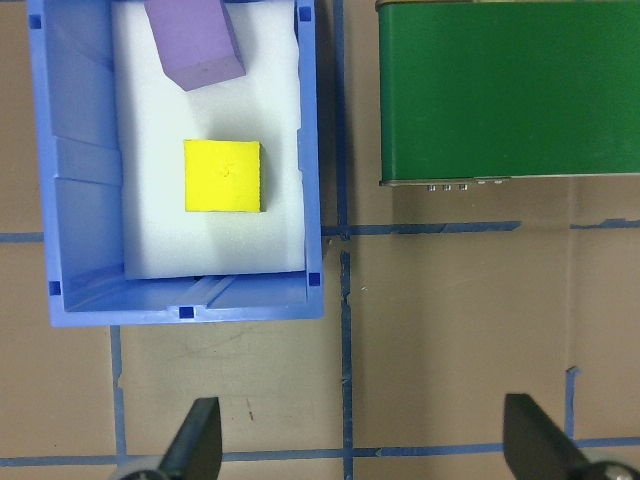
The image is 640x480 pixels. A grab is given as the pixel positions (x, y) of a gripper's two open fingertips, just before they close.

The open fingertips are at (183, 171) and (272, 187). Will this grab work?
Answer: Yes

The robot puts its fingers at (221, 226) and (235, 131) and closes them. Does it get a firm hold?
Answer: Yes

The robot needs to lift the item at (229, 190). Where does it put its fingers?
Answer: [[181, 178], [274, 179]]

